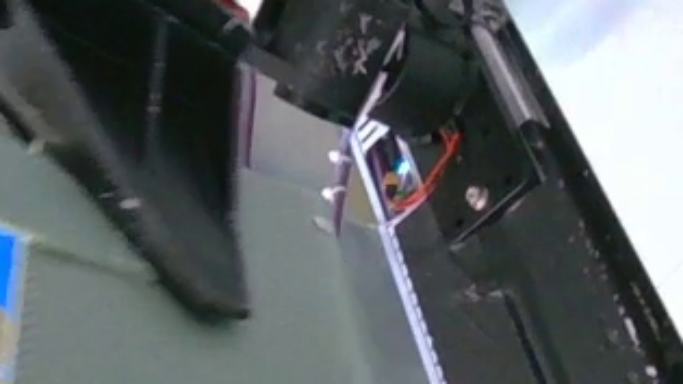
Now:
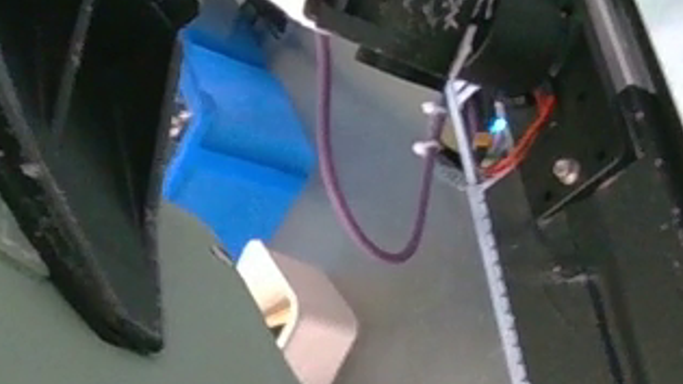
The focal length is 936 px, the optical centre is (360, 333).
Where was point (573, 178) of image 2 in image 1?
[483, 204]
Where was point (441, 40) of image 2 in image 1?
[351, 82]
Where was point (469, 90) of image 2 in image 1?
[374, 136]
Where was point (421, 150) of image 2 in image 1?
[329, 195]
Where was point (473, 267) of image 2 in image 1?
[389, 298]
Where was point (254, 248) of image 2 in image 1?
hidden
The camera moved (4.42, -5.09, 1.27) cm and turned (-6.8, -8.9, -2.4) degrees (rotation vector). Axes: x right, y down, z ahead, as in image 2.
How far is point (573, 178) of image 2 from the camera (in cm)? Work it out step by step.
In image 1: (483, 204)
Lens distortion: small
Corrected for the turn = (483, 204) rotated by (6.8, 8.9, 2.4) degrees = (648, 90)
Parallax in y = 90 − 178 = -88 px
Pixels from centre = 90 − 333 = -243 px
Depth = (focal length × move down − pixels from centre × move ahead) / parallax = (936 × (-5.09) − (-243) × 1.27) / (-88) = (-4764.24 − (-308.61)) / (-88) = -4455.63 / (-88) = 50.6 cm
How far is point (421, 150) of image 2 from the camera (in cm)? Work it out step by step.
In image 1: (329, 195)
Lens distortion: small
Corrected for the turn = (329, 195) rotated by (6.8, 8.9, 2.4) degrees = (485, 79)
Parallax in y = 79 − 150 = -71 px
Pixels from centre = 79 − 333 = -254 px
Depth = (focal length × move down − pixels from centre × move ahead) / parallax = (936 × (-5.09) − (-254) × 1.27) / (-71) = (-4764.24 − (-322.58)) / (-71) = -4441.66 / (-71) = 62.6 cm
